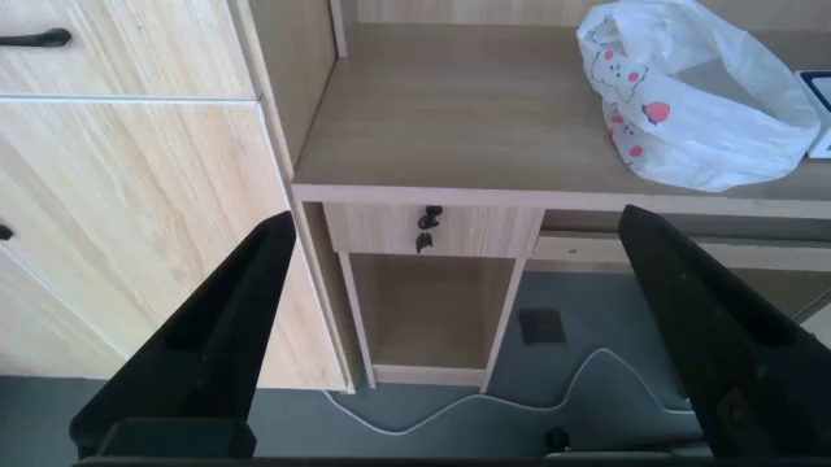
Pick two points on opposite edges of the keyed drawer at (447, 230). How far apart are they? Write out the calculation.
Physical size ≈ 28.7 cm
Edges: (329, 227), (538, 233)
Apparent size = √((538 − 329)² + (233 − 227)²) = 209 px
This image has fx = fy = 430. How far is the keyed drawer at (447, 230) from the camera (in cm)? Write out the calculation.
Distance from the camera = focal length × physical size ÷ apparent size = 430 × 28.7 ÷ 209 = 59.0 cm
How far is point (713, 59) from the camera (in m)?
0.613
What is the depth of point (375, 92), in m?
0.642
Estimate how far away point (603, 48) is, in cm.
52.4
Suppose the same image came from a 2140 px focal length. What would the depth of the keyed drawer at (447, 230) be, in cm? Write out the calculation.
Distance from the camera = focal length × physical size ÷ apparent size = 2140 × 28.7 ÷ 209 = 293.9 cm
